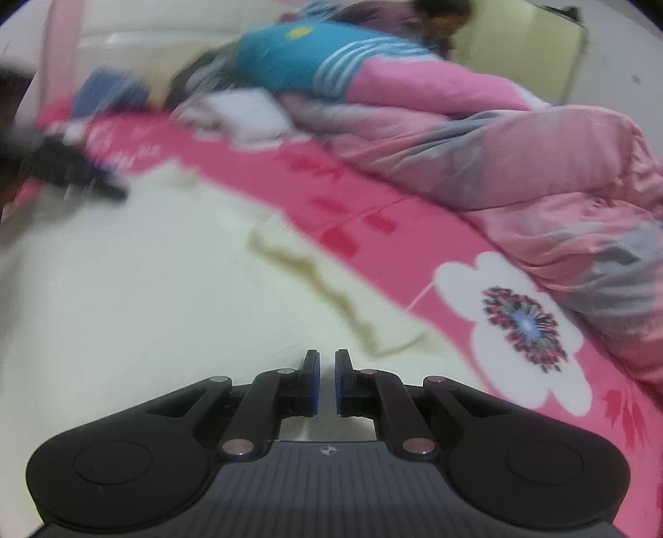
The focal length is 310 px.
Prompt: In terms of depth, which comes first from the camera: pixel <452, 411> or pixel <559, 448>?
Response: Pixel <559, 448>

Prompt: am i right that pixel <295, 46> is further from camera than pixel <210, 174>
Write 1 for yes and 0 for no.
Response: 1

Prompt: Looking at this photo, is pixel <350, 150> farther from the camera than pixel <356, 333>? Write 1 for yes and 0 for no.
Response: 1

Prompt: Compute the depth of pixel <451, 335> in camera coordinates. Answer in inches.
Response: Around 10.4 in

